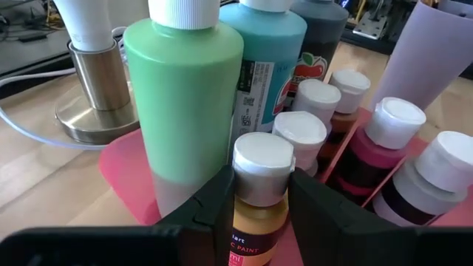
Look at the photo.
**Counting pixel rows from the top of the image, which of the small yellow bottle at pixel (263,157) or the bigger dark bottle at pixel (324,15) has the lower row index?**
the bigger dark bottle

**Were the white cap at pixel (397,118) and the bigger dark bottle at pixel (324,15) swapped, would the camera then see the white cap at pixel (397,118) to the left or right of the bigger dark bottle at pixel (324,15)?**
left

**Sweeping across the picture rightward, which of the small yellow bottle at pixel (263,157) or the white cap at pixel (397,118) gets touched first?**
the small yellow bottle

